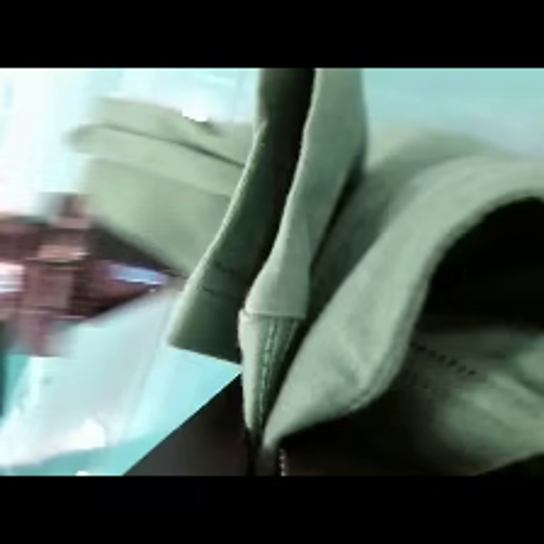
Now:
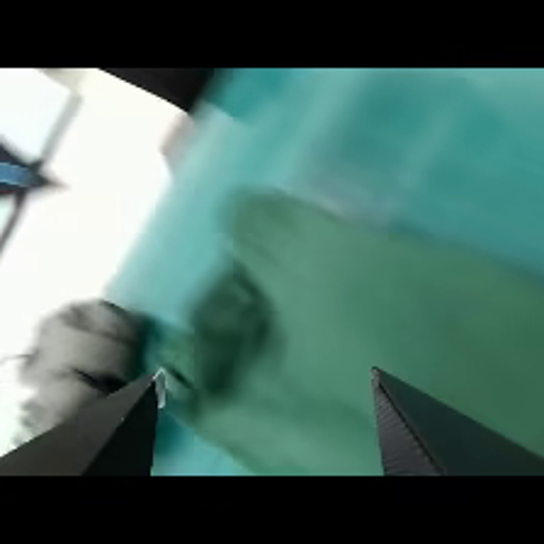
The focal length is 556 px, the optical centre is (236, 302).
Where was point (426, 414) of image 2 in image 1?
on the gripper
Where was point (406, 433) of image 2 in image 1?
on the gripper
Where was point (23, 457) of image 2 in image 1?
on the gripper
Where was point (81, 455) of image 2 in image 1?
on the gripper
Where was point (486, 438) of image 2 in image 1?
on the gripper
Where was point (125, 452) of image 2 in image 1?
on the gripper
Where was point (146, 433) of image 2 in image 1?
on the gripper
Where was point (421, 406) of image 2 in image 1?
on the gripper
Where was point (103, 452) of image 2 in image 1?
on the gripper
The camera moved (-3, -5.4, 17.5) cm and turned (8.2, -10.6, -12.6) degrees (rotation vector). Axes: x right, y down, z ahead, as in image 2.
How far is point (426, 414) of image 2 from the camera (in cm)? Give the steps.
In image 1: it moves with the camera, so can't triangulate
Depth ≈ 13.8 cm
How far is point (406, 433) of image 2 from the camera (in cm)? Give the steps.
In image 1: it moves with the camera, so can't triangulate
Depth ≈ 13.9 cm
